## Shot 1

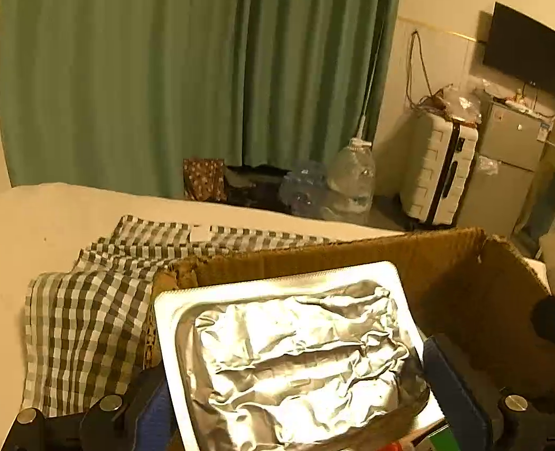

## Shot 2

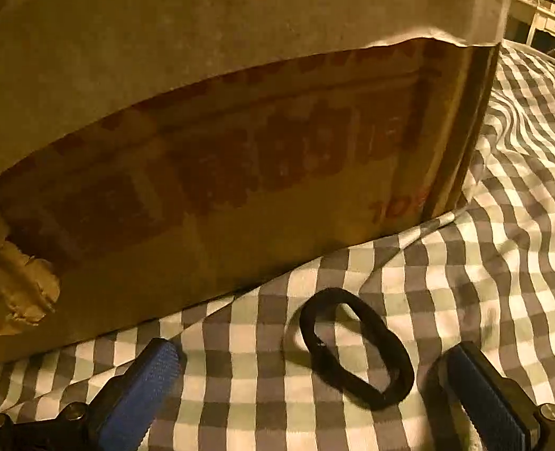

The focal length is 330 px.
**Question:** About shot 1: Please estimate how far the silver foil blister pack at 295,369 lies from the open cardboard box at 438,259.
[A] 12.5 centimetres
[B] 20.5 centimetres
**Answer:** B

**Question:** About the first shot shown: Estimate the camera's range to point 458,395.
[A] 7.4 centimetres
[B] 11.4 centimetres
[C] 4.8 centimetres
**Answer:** A

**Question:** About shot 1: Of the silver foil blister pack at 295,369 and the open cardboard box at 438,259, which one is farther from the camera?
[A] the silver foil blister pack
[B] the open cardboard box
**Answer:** B

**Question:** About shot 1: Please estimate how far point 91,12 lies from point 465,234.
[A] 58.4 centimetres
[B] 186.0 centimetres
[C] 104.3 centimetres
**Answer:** C

